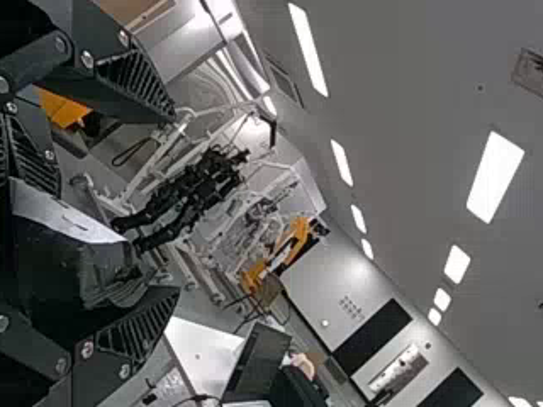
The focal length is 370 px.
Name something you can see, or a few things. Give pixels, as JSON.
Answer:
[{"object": "black packet", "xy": [68, 268]}]

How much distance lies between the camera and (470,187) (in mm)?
3249

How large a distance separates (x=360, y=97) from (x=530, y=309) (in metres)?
3.017

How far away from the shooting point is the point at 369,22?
2.945 meters

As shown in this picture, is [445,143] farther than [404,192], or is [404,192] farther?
[404,192]

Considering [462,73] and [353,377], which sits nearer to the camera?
[462,73]

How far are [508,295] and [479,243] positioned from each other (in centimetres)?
85.4

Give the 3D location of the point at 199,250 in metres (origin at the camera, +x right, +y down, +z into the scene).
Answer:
(-0.987, 0.648, 5.226)

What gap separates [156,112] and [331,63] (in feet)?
13.666

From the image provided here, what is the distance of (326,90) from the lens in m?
4.547

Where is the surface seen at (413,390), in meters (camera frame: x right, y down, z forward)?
(2.918, 3.865, 7.335)

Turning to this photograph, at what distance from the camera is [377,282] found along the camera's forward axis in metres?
7.807

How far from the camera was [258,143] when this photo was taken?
5.403 meters

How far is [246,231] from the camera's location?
4.988 meters

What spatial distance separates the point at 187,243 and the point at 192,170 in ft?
6.267

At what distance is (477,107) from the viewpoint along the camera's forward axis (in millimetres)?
2488

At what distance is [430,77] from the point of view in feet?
8.957

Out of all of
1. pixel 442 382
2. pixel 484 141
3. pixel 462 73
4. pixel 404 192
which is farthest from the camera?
pixel 442 382
